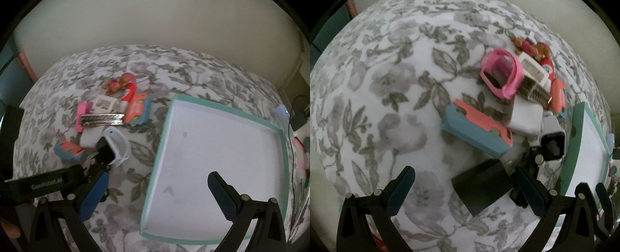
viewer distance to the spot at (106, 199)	16 centimetres
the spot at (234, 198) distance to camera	6 centimetres
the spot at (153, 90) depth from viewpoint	25 centimetres
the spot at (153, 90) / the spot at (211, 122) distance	14 centimetres
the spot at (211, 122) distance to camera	21 centimetres
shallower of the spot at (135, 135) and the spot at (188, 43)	The spot at (135, 135)
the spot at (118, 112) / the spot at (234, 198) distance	22 centimetres
